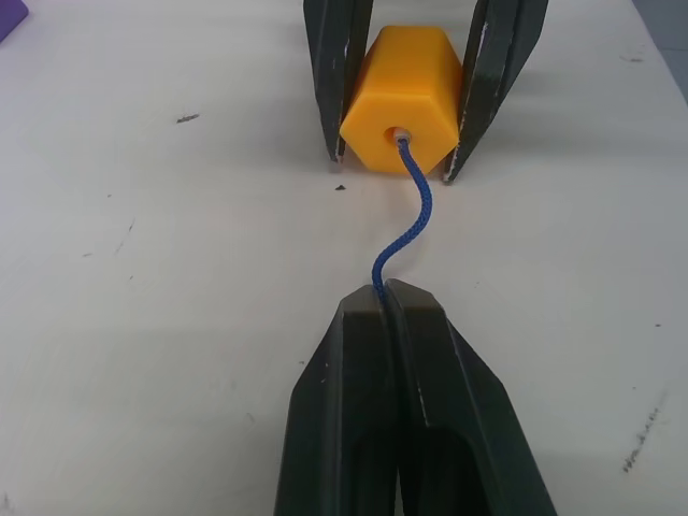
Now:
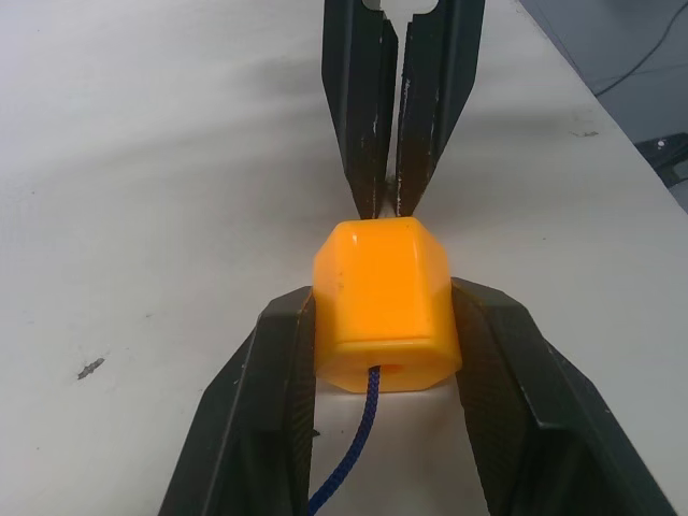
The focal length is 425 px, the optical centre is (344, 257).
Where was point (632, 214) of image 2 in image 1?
[650, 122]
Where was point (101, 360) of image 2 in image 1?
[196, 115]
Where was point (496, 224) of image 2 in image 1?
[530, 102]
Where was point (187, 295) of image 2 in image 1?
[271, 93]
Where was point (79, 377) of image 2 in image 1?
[178, 122]
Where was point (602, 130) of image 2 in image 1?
[648, 60]
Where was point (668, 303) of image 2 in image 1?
[654, 181]
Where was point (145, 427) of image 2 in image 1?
[216, 160]
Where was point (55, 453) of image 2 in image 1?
[148, 160]
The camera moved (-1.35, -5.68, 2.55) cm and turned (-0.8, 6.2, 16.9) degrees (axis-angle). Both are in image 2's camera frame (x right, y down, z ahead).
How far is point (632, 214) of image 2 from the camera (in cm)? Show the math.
Same point in image 1: (650, 122)
Lens distortion: small
Without the rotation = (650, 122) rotated by (0.8, -6.2, -16.9) degrees = (538, 52)
Parallax in y = 52 - 214 = -162 px
Pixels from centre = 52 - 257 = -205 px
Depth = (focal length × move down - pixels from centre × move ahead) / parallax = (425 × (-5.68) - (-205) × 2.55) / (-162) = (-2414 - (-522.75)) / (-162) = -1891.25 / (-162) = 11.7 cm
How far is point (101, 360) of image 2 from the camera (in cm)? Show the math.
Same point in image 1: (196, 115)
Lens distortion: small
Without the rotation = (196, 115) rotated by (0.8, -6.2, -16.9) degrees = (104, 160)
Parallax in y = 160 - 360 = -200 px
Pixels from centre = 160 - 257 = -97 px
Depth = (focal length × move down - pixels from centre × move ahead) / parallax = (425 × (-5.68) - (-97) × 2.55) / (-200) = (-2414 - (-247.35)) / (-200) = -2166.65 / (-200) = 10.8 cm
